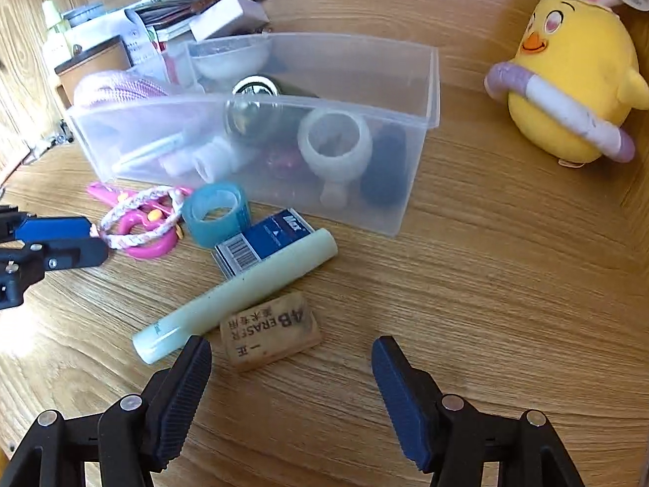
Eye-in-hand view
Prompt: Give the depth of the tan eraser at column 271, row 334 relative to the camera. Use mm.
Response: Around 123 millimetres

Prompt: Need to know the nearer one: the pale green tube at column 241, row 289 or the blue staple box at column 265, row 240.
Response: The pale green tube

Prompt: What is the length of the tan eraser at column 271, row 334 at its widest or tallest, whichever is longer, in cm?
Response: Around 3.9 centimetres

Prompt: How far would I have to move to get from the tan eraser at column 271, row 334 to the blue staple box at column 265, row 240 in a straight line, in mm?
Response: Around 56 millimetres

